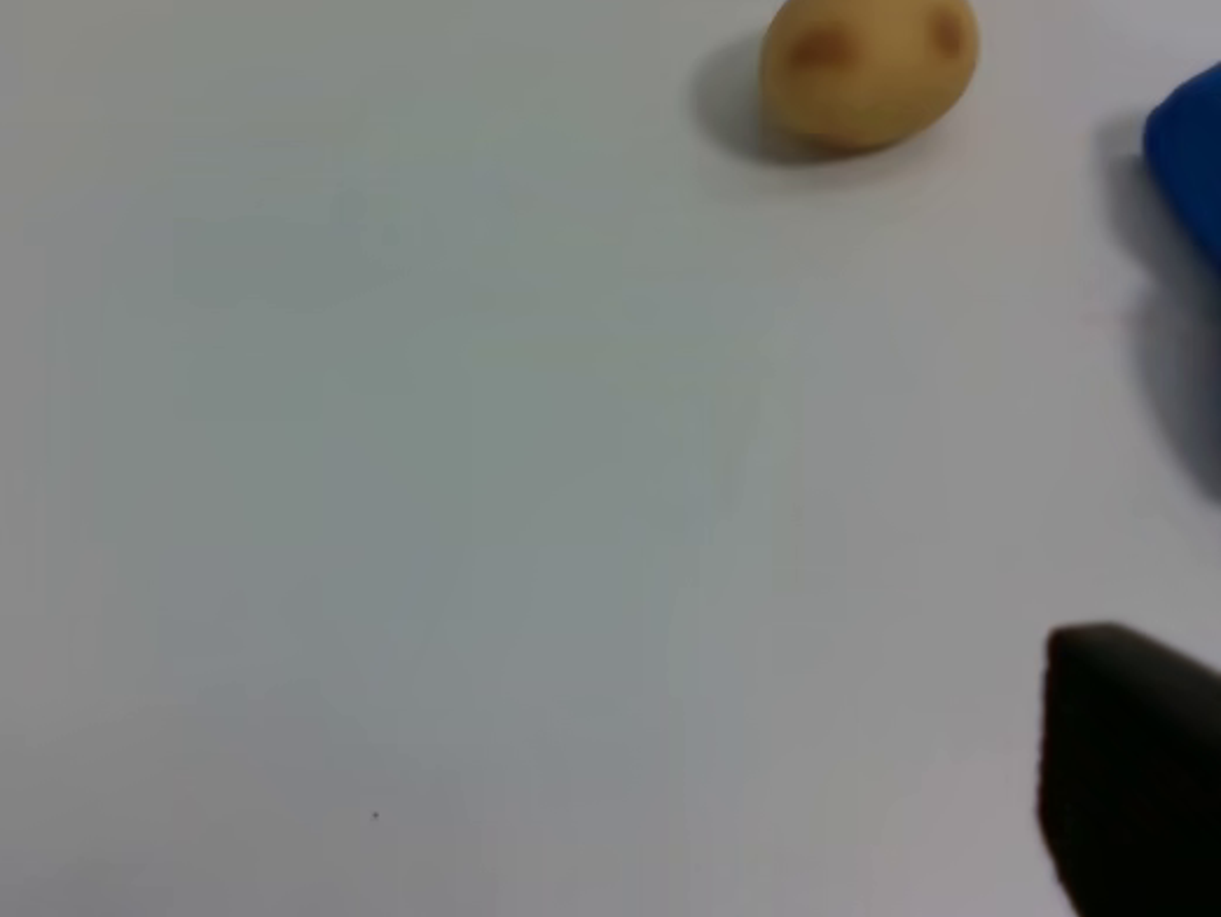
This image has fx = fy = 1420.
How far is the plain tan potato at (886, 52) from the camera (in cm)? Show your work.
True size ≈ 6.8 cm
Edges: (763, 52), (978, 52)
Size in pixels = 978 - 763 = 215 px
Depth = focal length · true size / size in pixels = 1420 · 6.8 / 215 = 44.9 cm
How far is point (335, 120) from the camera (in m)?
0.52
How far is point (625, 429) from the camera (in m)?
0.42
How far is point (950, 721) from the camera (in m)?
0.35
